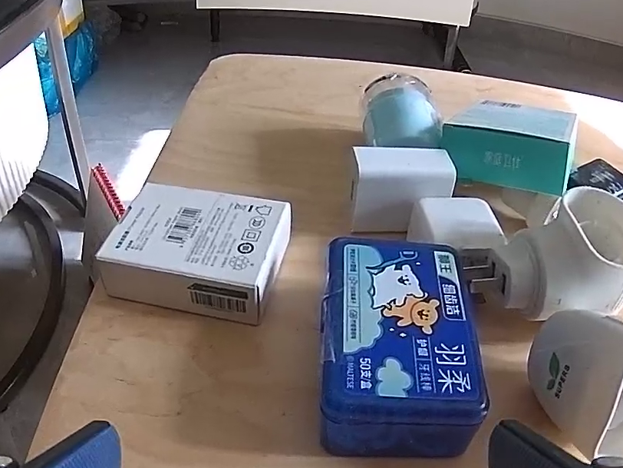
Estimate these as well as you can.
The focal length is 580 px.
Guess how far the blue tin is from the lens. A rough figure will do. 204 mm.
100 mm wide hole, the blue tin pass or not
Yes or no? Yes.
